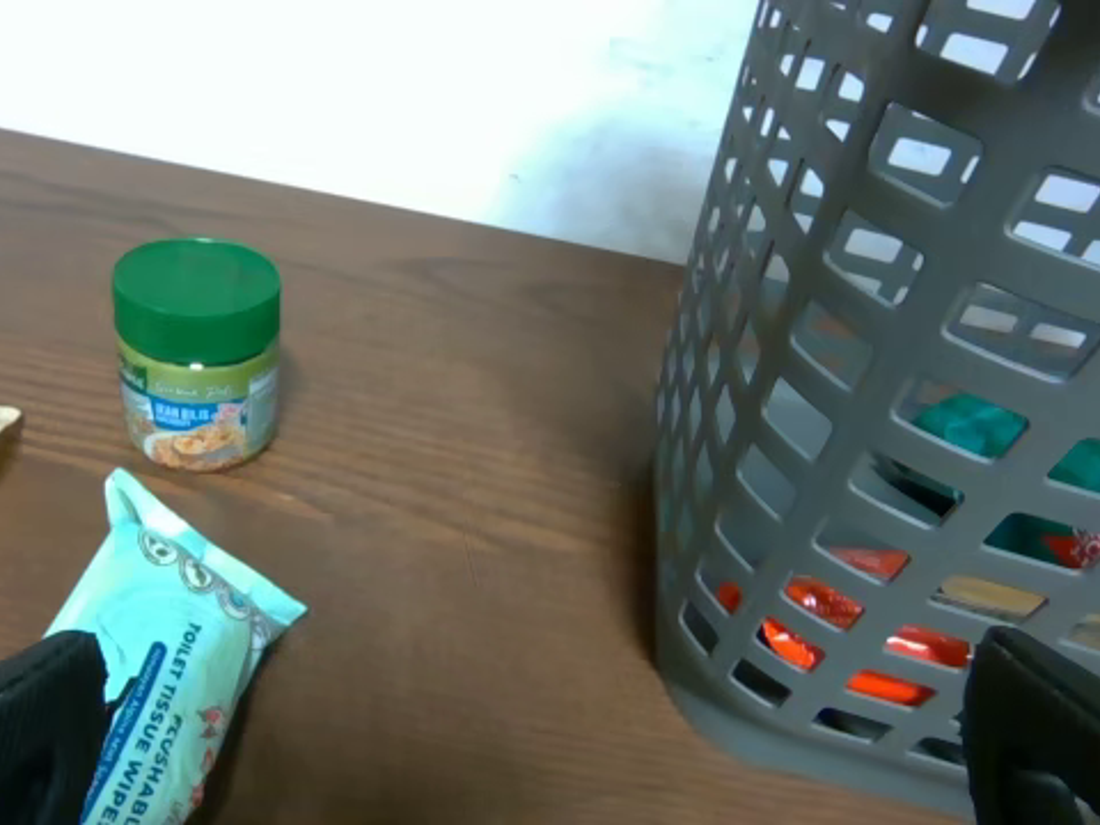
If the green lid must end up exactly halfway across the photo, which way does it travel, left or right?
1) left
2) right
2)
If a scanner read this picture from top to bottom, which of the teal packet located at 184,615 or the green lid would get scanned first?
1) the green lid
2) the teal packet
1)
Which side edge, left or right, could the green lid reach only after the longer sideways trip?
1) right
2) left
1)
If this photo were flipped top to bottom, which half would the teal packet located at 184,615 appear in, left or right?
1) right
2) left
2)
